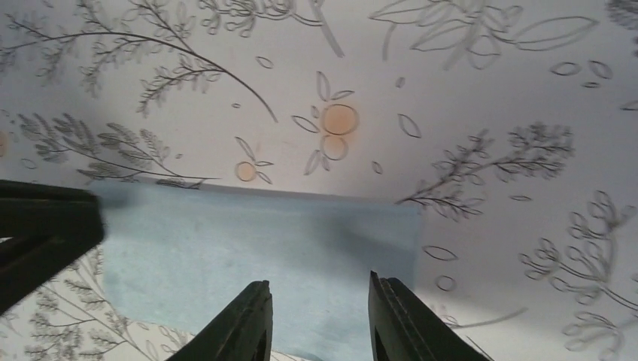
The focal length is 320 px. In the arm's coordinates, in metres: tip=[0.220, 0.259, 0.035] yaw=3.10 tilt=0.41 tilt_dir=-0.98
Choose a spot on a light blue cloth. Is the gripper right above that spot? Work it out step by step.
Light blue cloth: pixel (195, 242)
Spot straight below the gripper: (346, 264)
Error right in the image ≈ -0.066 m
Error up in the image ≈ 0.003 m
Image right, in the arm's axes = (cos(yaw), sin(yaw)) = (cos(3.10), sin(3.10)) = (-0.999, 0.042)
Image up, in the arm's axes = (-sin(yaw), cos(yaw)) = (-0.042, -0.999)
Move = error right × image right + error up × image up = -0.066 × (-0.999, 0.042) + 0.003 × (-0.042, -0.999) = (0.066, -0.006) m
Goal = tip + move = (0.220, 0.259) + (0.066, -0.006) = (0.286, 0.253) m
Length of the move = √(0.066² + (-0.006)²) = 0.066 m
Lined up (within 0.02 m)? 0.066 ≥ 0.02, so no
